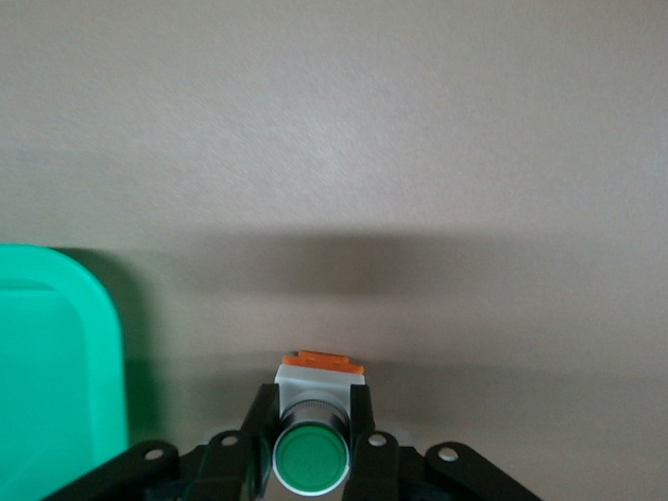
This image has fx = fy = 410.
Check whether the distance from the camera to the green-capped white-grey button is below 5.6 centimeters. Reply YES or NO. NO.
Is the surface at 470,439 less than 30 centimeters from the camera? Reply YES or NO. YES.
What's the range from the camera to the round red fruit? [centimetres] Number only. Round red fruit not found.
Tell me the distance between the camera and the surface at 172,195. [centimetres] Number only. 18.4
